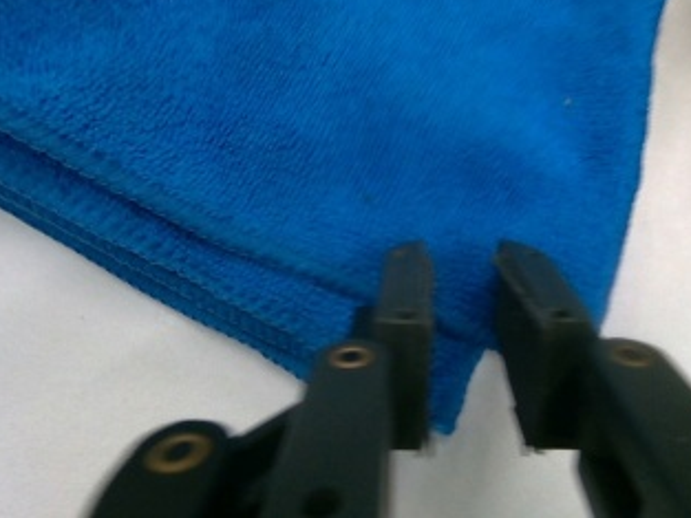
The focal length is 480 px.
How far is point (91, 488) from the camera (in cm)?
9.7
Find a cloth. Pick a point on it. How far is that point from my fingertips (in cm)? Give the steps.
Where the fingertips would meet: pixel (452, 285), depth ≈ 11.4 cm
Cloth: pixel (330, 133), depth ≈ 10.6 cm
Forward = object depth − fingertip depth = 10.6 − 11.4 = -0.8 cm
Right of the fingertips ≈ -2.8 cm
Down from the fingertips ≈ -3.4 cm
Straight-line distance = √(forward² + right² + down²) = √((-0.8)² + (-2.8)² + (-3.4)²) = 4.5 cm
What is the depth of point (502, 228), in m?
0.104
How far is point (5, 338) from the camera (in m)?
0.104
